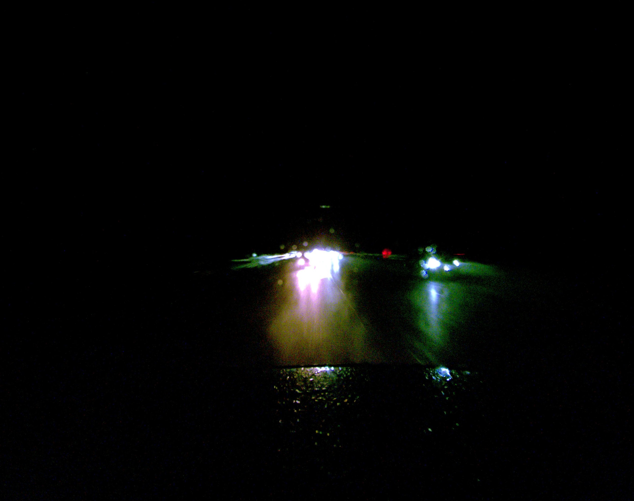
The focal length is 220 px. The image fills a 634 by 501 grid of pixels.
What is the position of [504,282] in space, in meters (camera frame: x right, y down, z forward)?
(8.46, 1.36, 10.13)

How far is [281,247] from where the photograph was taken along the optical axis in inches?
2539

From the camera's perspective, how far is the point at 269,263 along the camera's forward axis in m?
30.4

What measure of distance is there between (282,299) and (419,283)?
263 inches

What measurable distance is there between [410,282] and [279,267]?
15.5 meters

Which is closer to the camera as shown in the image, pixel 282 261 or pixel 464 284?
pixel 464 284

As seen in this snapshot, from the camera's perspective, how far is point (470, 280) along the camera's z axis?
11.0 meters

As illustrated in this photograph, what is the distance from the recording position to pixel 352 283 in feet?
37.5

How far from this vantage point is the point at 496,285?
955 centimetres

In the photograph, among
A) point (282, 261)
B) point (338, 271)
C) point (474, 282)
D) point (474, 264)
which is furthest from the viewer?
point (282, 261)

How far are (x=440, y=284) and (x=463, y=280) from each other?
75.9 inches

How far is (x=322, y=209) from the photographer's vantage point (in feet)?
92.1

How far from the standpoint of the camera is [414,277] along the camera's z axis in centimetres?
1301

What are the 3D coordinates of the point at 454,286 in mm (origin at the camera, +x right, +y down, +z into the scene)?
(5822, 1436, 9495)

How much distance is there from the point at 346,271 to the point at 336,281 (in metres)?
6.22

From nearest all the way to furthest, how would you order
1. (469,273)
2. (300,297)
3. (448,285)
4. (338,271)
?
1. (300,297)
2. (448,285)
3. (469,273)
4. (338,271)

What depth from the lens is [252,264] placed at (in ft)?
68.1

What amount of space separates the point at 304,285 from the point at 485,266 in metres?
15.5

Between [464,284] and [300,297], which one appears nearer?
[300,297]

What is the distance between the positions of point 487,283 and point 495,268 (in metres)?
8.52

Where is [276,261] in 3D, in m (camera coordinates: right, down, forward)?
(-6.57, 1.35, 34.56)

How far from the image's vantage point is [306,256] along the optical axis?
21.5 meters

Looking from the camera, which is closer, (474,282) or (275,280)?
(474,282)
